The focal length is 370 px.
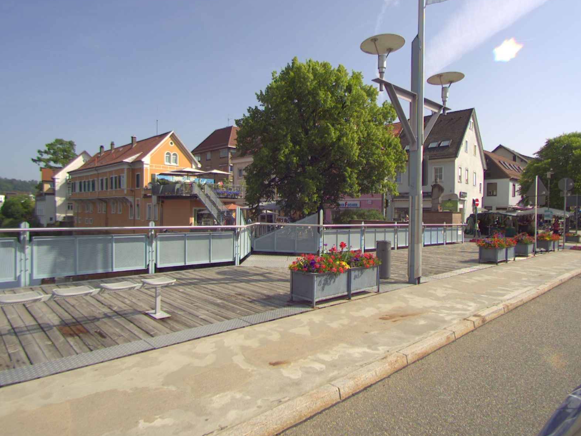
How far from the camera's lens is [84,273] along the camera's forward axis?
695 centimetres

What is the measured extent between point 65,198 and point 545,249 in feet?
262

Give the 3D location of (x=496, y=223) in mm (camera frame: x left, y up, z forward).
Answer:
(-21149, -531, 38092)

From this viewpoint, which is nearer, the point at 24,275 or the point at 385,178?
the point at 24,275

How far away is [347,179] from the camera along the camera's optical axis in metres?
24.4

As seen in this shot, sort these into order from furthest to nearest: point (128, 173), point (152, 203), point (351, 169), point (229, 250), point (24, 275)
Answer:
point (128, 173), point (152, 203), point (351, 169), point (229, 250), point (24, 275)

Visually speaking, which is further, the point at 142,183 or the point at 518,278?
the point at 142,183

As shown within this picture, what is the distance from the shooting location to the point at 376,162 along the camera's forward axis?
88.5 ft

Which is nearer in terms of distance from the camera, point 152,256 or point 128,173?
point 152,256

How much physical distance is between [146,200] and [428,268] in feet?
136

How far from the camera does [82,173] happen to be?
190 ft

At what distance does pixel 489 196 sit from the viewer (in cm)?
4820

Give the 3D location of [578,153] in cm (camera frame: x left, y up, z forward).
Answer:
(-2618, 563, 3375)

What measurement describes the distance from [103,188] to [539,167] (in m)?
53.2

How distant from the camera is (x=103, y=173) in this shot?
51.7 meters

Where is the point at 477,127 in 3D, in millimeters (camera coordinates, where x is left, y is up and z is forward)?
(-21383, 9933, 42300)

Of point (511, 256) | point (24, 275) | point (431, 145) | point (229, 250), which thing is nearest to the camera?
point (24, 275)

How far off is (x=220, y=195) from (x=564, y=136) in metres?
34.8

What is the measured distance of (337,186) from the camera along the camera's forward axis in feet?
85.1

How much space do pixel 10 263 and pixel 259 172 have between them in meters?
21.1

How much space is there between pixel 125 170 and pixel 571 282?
1879 inches

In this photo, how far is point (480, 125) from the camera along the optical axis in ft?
138

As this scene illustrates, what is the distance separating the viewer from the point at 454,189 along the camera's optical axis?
121 feet
